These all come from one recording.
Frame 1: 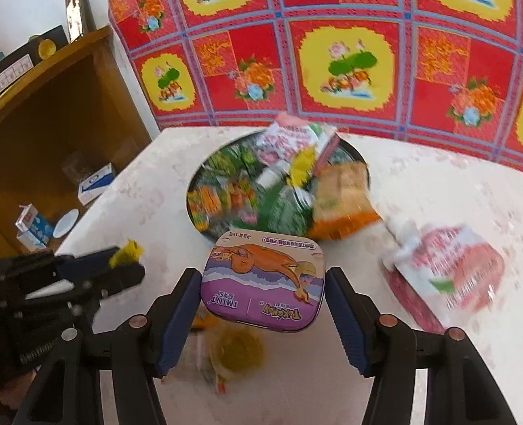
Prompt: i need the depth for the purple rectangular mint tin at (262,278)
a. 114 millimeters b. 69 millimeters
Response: a. 114 millimeters

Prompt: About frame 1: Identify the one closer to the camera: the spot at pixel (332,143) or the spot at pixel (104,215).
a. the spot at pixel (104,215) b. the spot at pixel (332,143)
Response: b. the spot at pixel (332,143)

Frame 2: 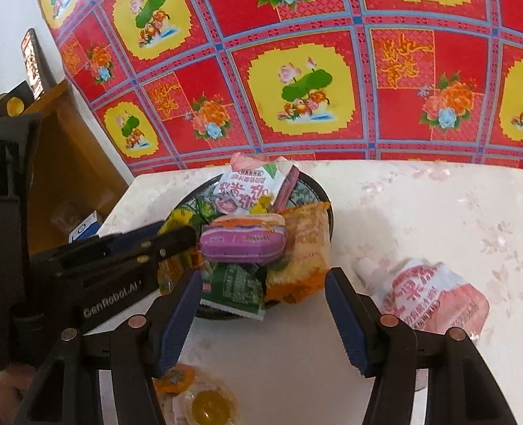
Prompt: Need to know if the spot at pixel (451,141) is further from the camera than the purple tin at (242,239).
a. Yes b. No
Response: a. Yes

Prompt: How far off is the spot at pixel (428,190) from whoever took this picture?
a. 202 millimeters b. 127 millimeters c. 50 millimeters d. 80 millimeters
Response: a. 202 millimeters

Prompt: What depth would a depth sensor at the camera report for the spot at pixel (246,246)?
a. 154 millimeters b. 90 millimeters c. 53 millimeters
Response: a. 154 millimeters

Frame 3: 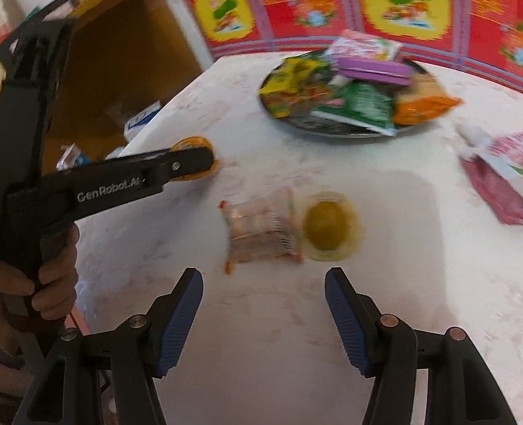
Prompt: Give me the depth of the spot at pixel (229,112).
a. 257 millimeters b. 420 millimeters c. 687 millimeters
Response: a. 257 millimeters

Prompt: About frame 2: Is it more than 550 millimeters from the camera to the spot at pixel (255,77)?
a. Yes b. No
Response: b. No

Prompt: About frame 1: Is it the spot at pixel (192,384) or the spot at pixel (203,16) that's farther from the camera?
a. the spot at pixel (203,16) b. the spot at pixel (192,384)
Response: a. the spot at pixel (203,16)

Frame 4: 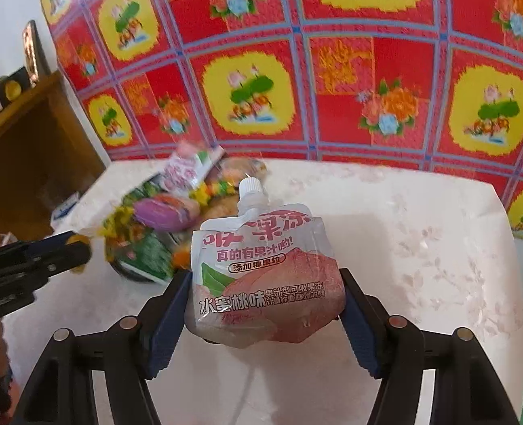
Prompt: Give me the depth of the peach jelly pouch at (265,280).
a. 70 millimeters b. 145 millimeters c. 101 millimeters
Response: c. 101 millimeters

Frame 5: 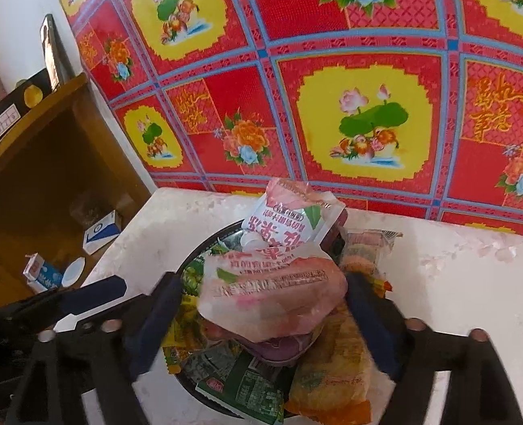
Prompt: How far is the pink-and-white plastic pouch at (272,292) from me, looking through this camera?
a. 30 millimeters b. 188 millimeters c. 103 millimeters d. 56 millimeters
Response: c. 103 millimeters

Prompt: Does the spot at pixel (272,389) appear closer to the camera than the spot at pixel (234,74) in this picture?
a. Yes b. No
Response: a. Yes

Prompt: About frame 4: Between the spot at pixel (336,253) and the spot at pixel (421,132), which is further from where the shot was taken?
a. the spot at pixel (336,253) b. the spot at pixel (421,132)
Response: b. the spot at pixel (421,132)

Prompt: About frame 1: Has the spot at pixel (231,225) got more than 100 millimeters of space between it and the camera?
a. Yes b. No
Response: a. Yes

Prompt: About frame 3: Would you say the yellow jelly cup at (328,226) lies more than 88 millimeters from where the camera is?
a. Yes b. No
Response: a. Yes

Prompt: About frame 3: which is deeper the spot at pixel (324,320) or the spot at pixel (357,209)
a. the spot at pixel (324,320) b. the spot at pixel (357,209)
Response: b. the spot at pixel (357,209)

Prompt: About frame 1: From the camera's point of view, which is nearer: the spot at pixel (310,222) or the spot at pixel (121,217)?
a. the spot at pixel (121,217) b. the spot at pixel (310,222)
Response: b. the spot at pixel (310,222)

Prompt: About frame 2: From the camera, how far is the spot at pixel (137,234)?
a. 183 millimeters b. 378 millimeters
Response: a. 183 millimeters

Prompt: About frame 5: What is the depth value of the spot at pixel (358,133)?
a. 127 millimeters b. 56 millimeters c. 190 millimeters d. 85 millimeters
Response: c. 190 millimeters

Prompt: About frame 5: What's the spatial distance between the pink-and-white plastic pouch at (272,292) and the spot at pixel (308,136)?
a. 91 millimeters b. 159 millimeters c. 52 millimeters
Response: b. 159 millimeters

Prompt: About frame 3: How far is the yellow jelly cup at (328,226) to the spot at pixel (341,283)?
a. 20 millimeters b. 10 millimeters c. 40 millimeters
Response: c. 40 millimeters

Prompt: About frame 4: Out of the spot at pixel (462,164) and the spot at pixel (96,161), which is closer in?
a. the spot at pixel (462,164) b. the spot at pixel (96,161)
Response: a. the spot at pixel (462,164)

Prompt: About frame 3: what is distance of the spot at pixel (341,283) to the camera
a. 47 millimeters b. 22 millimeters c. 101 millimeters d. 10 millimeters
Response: c. 101 millimeters

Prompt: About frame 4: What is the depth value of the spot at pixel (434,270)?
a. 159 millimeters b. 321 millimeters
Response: a. 159 millimeters

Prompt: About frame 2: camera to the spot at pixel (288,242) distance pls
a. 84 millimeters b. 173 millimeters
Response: b. 173 millimeters

